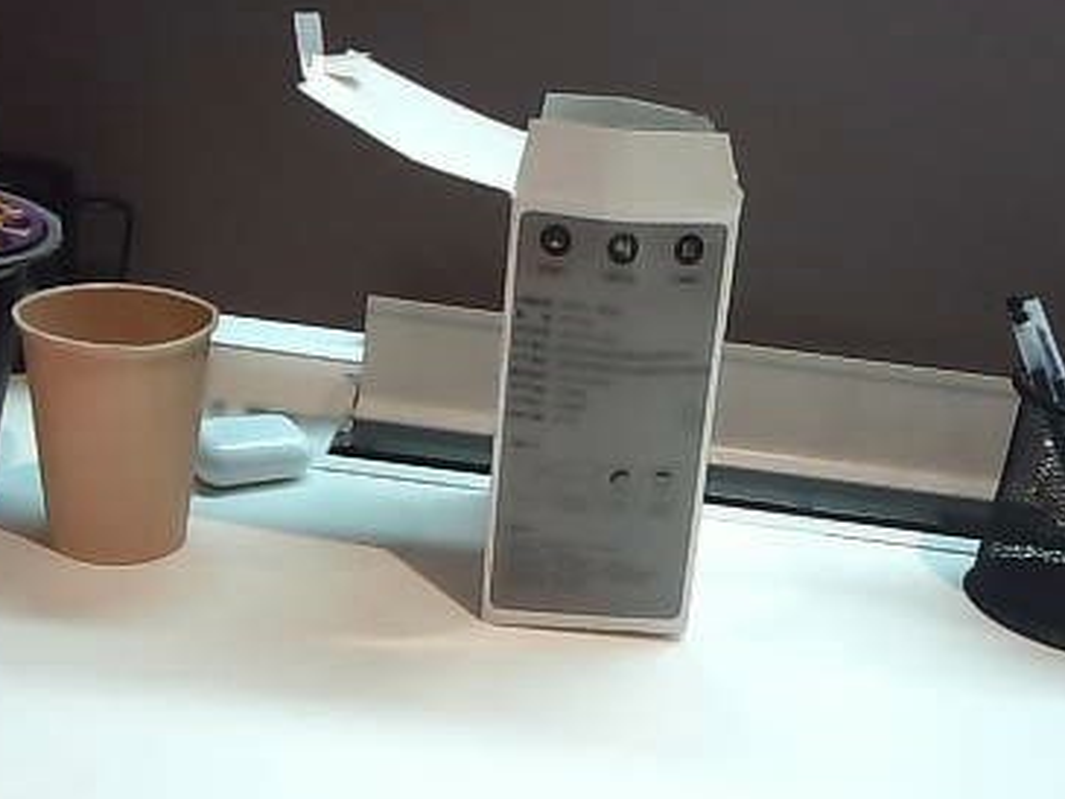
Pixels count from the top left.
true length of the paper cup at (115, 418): 111 millimeters
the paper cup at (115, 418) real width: 58 millimeters
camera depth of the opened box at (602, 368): 466 millimeters
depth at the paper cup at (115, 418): 486 millimeters
